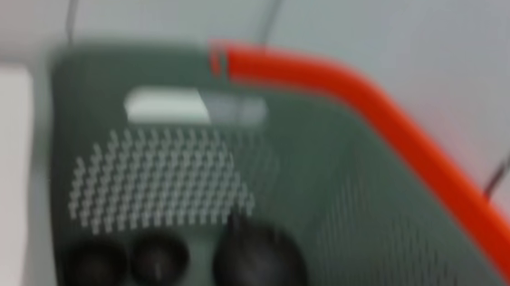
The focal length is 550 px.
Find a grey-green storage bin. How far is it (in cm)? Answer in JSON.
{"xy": [298, 145], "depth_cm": 45.9}
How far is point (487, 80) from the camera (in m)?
0.383
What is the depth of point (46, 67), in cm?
29.4
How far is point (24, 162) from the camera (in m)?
0.501
